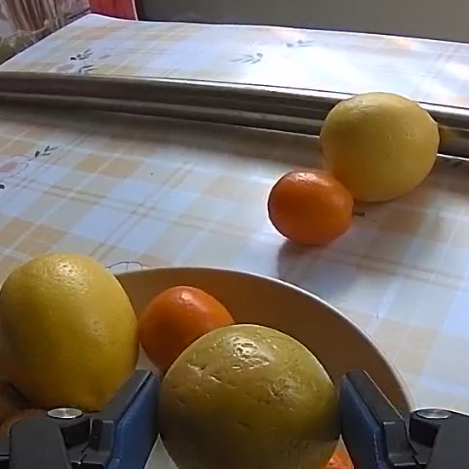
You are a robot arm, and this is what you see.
> If air were blown at the yellow lemon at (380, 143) from the photo's middle outward, which way would the yellow lemon be pushed, right or left?
Right.
> Which way should the small orange mandarin at (310, 204) slide to get closer to the centre of the photo, left or right?
Left.
